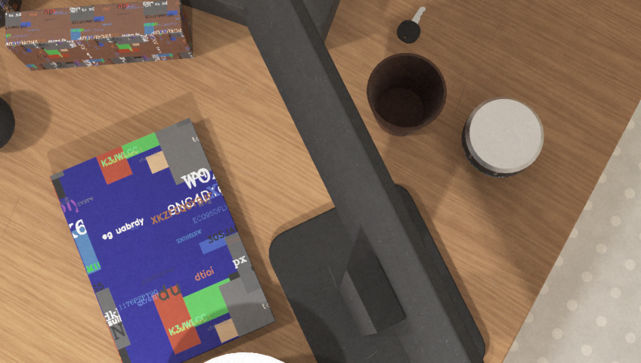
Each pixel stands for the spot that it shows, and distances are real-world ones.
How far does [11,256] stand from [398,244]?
22.95 inches

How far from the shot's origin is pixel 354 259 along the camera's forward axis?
1.005 m

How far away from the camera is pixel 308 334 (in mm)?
991

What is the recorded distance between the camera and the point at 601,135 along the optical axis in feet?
3.409

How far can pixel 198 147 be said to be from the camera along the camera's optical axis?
3.331 ft

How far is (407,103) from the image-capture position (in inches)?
40.98

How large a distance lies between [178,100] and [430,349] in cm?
49.0

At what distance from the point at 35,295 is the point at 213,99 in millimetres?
288

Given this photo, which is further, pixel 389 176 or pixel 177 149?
pixel 177 149

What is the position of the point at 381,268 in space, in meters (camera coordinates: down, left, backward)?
(0.069, -0.049, -0.747)

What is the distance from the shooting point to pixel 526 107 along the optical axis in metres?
1.008

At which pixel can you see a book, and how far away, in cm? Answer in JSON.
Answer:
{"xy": [162, 248], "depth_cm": 99.6}

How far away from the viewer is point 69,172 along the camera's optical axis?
3.315 feet

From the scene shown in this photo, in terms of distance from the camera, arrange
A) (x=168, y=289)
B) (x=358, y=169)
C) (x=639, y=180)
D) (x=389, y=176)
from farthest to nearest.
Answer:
(x=639, y=180) → (x=168, y=289) → (x=358, y=169) → (x=389, y=176)

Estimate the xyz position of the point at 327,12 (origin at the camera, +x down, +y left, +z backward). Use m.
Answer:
(-0.182, -0.008, -1.004)

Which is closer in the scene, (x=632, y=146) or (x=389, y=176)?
(x=389, y=176)

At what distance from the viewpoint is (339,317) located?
99.4cm

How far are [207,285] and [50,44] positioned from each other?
300 millimetres

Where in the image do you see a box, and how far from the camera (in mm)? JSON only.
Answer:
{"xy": [100, 35], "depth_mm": 967}
